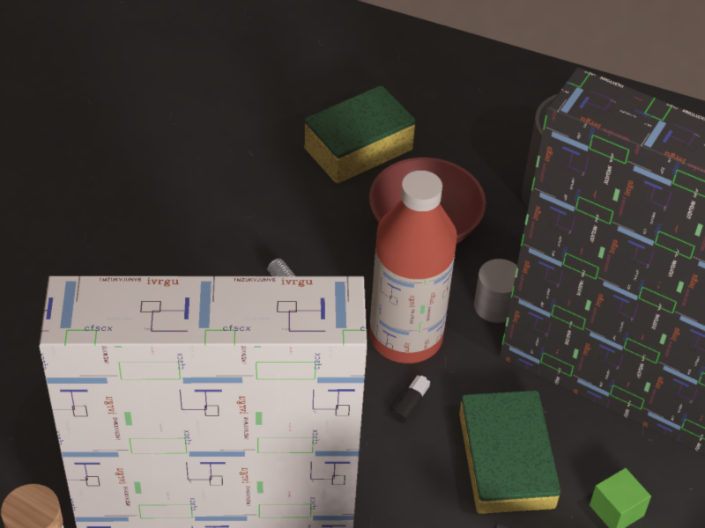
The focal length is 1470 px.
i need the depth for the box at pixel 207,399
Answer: Approx. 0.91 meters.
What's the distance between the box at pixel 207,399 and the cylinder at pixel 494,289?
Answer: Approx. 0.38 meters.
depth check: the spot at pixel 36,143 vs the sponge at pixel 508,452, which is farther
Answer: The spot at pixel 36,143.
